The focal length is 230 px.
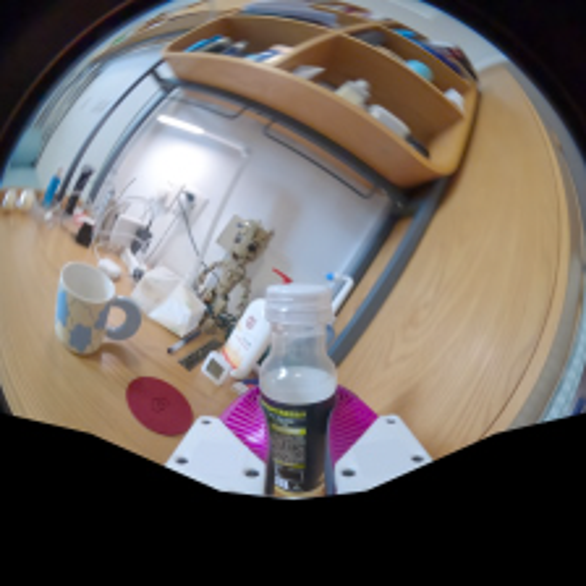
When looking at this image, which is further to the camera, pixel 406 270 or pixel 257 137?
pixel 257 137

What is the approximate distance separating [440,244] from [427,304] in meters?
0.121

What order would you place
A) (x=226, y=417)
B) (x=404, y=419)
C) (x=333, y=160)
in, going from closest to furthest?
(x=226, y=417), (x=404, y=419), (x=333, y=160)

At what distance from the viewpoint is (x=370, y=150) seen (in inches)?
15.72

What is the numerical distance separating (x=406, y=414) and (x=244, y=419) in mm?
212

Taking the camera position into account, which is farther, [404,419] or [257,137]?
[257,137]

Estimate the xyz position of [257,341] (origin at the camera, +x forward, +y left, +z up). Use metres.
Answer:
(0.365, 0.060, -0.081)

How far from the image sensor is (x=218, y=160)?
21.22 inches

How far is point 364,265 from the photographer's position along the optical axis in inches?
22.43

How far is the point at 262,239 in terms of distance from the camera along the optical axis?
1.435 ft

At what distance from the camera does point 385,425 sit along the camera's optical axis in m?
0.086

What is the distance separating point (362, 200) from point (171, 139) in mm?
618

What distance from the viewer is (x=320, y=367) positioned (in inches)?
4.28

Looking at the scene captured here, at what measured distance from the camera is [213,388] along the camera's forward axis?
1.024ft

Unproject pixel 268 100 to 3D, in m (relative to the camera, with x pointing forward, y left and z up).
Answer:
(0.389, 0.062, 0.448)

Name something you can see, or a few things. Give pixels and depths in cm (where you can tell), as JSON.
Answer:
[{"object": "clear plastic water bottle", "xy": [299, 354]}, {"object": "wooden table", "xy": [485, 289], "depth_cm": 20.1}, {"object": "white mug", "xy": [92, 310]}, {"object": "wooden wall shelf", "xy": [341, 79]}, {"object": "round red coaster", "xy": [158, 404], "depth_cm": 20.9}]

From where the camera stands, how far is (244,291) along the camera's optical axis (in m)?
0.459

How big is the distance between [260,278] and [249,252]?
17.1 centimetres
